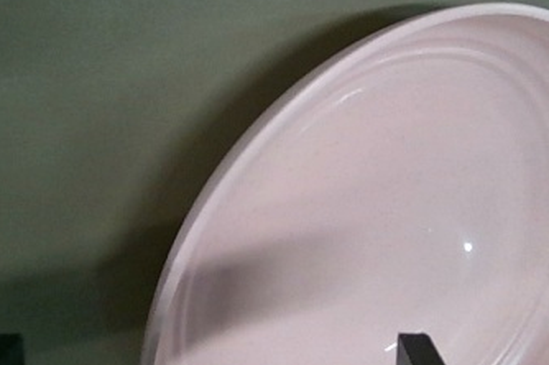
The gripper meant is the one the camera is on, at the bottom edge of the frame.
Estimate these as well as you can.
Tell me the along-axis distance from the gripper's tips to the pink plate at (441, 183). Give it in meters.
0.052

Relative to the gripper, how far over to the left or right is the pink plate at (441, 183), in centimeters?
7.4 right

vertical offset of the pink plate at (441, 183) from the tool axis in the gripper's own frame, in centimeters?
3.2 up

